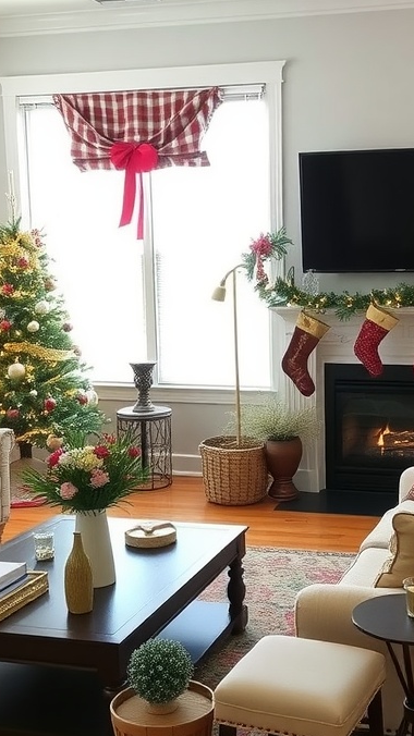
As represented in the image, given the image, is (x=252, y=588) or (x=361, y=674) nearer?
(x=361, y=674)

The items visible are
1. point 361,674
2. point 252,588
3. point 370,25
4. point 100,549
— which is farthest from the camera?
point 370,25

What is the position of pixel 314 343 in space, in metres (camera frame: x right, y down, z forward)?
(0.63, -0.14, 6.00)

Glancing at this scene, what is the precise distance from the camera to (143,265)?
667 centimetres

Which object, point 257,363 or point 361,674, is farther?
point 257,363

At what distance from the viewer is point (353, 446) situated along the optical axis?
6.29 metres

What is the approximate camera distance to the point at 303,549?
16.9 ft

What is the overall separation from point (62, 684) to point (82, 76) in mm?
4246

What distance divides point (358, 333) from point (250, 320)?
82 centimetres

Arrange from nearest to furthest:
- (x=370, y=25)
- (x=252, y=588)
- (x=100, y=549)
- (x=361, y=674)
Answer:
(x=361, y=674) < (x=100, y=549) < (x=252, y=588) < (x=370, y=25)

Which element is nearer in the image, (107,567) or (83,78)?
(107,567)

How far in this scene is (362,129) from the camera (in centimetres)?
601

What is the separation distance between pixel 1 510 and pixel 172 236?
222 centimetres

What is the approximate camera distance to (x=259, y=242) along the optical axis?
601 cm

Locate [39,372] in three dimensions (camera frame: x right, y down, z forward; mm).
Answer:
(-1019, 30, 6242)

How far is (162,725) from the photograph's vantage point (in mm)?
2752

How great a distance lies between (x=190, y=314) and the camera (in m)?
6.63

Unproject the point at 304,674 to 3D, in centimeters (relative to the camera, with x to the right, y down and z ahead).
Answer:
(25, 79, 262)

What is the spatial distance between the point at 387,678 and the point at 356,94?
156 inches

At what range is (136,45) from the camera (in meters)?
6.43

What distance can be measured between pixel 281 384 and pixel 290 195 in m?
1.18

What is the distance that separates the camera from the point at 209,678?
3654mm

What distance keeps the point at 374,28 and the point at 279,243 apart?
136 cm
